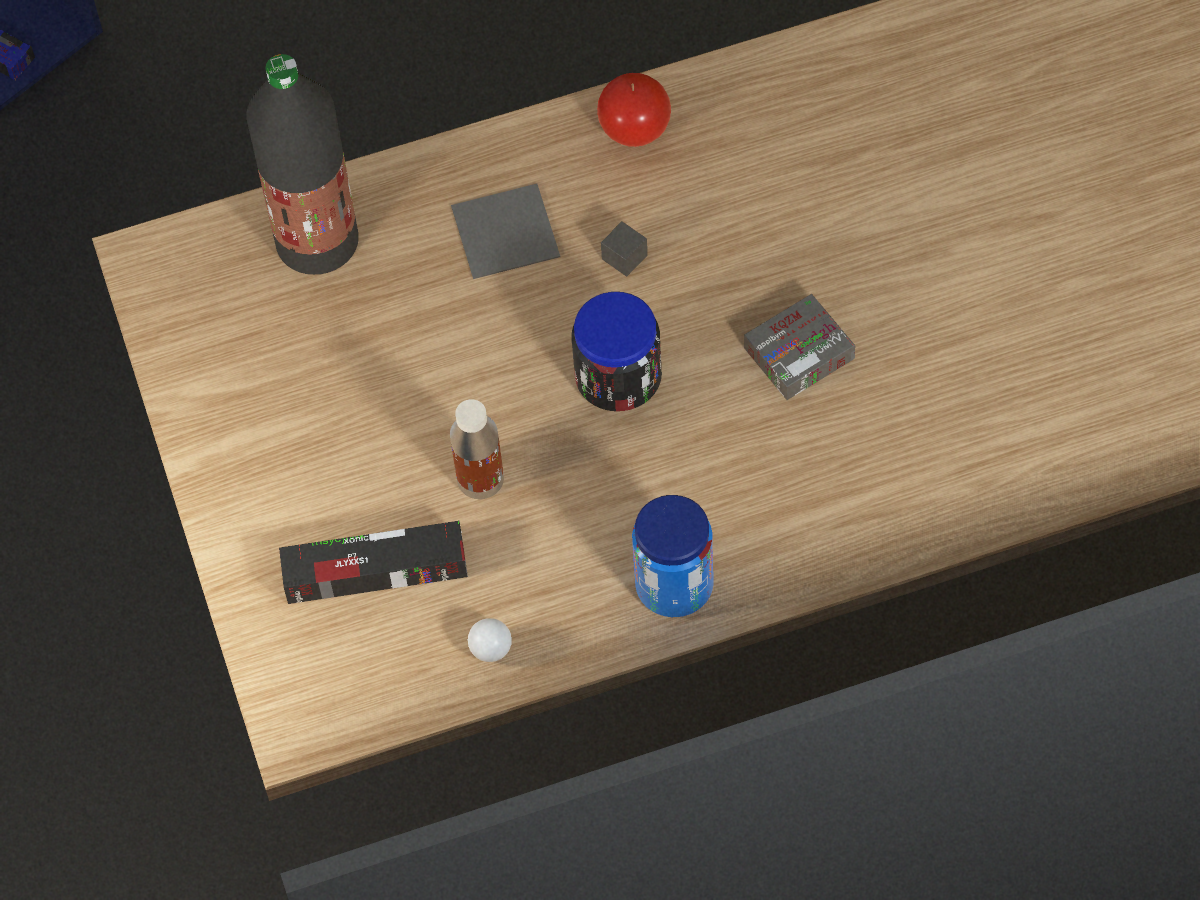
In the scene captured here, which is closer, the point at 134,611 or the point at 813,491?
the point at 813,491

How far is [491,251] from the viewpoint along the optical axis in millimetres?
3571

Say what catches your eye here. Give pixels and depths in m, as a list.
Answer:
- box (373,562): 3.360 m
- bottle (476,451): 3.349 m

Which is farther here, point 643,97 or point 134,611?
point 134,611

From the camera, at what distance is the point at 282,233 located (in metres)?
3.516

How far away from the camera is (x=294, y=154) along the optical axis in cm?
337.4

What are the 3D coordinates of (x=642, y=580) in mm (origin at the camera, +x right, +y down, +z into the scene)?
(41, 127, 3316)

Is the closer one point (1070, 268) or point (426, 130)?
point (1070, 268)

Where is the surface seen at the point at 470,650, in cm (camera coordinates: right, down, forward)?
(-12.6, 19.5, 332.9)

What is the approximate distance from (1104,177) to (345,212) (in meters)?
0.796

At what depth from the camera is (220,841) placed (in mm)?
4051

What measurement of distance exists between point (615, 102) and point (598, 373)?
335 mm

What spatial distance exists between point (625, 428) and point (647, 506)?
201 mm

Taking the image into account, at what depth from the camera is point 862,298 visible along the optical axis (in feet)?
11.577

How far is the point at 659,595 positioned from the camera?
3.318 metres

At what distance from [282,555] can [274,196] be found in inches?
14.60

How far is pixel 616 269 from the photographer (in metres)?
3.557

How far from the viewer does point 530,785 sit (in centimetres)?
407.0
